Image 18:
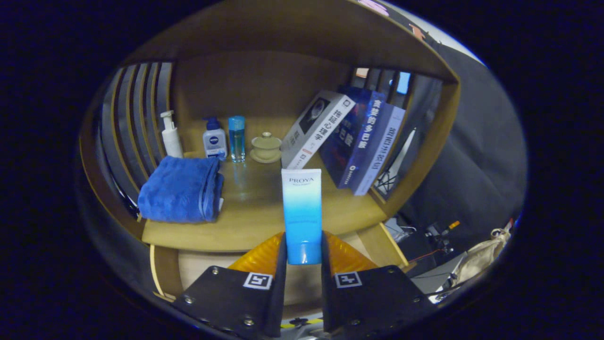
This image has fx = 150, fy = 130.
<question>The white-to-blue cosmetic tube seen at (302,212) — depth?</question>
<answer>0.135 metres</answer>
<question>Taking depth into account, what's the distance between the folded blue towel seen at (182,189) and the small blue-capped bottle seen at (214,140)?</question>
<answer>0.186 metres</answer>
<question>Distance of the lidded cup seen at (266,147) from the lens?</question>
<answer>0.362 metres</answer>
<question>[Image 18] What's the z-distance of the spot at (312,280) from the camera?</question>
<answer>0.274 metres</answer>
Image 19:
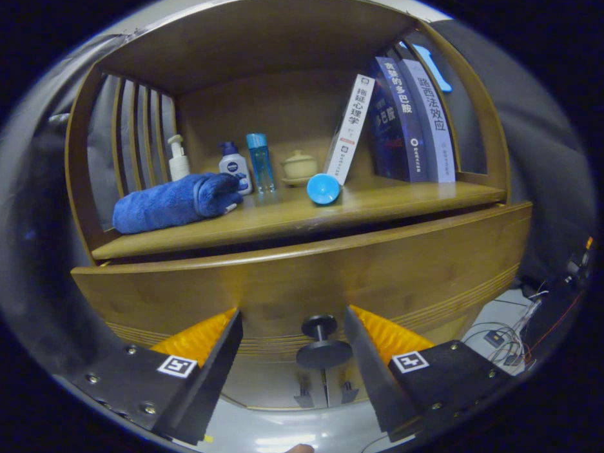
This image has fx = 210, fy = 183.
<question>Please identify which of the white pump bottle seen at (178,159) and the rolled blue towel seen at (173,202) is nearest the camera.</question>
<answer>The rolled blue towel</answer>
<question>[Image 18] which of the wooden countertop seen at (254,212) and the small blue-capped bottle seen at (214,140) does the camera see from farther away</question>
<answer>The small blue-capped bottle</answer>
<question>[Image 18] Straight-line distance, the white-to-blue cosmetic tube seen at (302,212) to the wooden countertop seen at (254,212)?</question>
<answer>0.170 metres</answer>
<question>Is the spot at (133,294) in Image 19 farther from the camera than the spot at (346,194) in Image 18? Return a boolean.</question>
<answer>False</answer>
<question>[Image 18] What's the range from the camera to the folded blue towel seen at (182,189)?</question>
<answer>0.201 metres</answer>
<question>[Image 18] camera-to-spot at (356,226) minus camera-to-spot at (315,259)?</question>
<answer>0.166 metres</answer>
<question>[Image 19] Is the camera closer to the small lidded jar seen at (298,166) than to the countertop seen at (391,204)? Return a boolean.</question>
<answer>False</answer>
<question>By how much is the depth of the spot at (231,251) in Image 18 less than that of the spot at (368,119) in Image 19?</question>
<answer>0.193 metres</answer>
